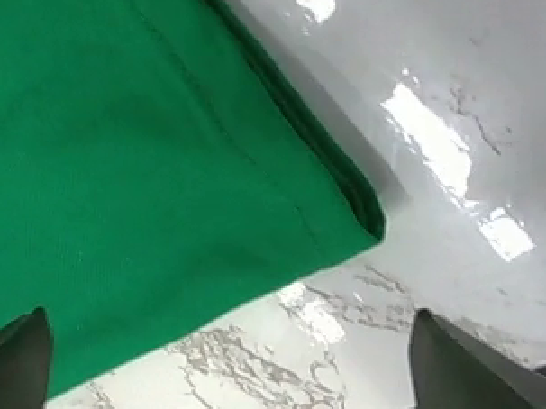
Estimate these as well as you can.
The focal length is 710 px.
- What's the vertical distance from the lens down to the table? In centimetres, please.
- Roughly 15.1 cm
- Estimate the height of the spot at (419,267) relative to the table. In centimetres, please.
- Roughly 0.0 cm
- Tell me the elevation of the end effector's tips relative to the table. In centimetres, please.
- Roughly 5.1 cm
